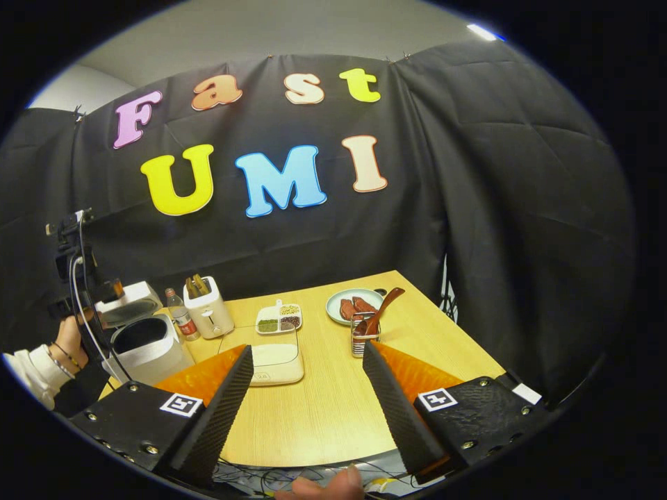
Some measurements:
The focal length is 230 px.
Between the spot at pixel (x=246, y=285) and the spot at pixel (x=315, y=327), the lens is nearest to the spot at pixel (x=315, y=327).
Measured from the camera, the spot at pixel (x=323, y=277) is 103.4 cm away.
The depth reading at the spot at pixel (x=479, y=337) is 79.3 cm.
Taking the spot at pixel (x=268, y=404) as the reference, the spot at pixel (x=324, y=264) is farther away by 64.3 cm.
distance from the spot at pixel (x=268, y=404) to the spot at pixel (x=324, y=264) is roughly 72.5 cm
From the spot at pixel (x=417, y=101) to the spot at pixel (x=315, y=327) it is 127.9 cm.
